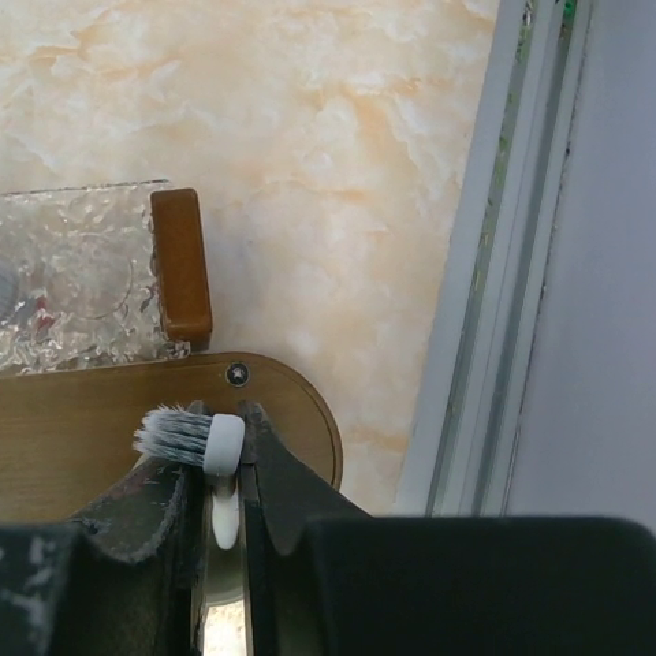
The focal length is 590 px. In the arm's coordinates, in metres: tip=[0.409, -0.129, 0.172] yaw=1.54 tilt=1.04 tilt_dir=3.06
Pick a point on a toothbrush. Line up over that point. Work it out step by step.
Toothbrush: at (181, 436)
Spot straight below the gripper: (207, 424)
Offset right in the picture ~ -0.012 m
Offset up in the picture ~ -0.005 m
Picture right, in the arm's axes = (cos(yaw), sin(yaw)) = (cos(1.54), sin(1.54)) = (0.031, 1.000)
Picture up, in the arm's axes = (-sin(yaw), cos(yaw)) = (-1.000, 0.031)
Move = offset right * picture right + offset up * picture up = -0.012 * (0.031, 1.000) + (-0.005) * (-1.000, 0.031) = (0.005, -0.012) m
Target = tip + move = (0.409, -0.129) + (0.005, -0.012) = (0.414, -0.141) m
Distance to move = sqrt(0.005**2 + (-0.012)**2) = 0.013 m
Lined up already (within 0.02 m)? 0.013 < 0.02, so yes
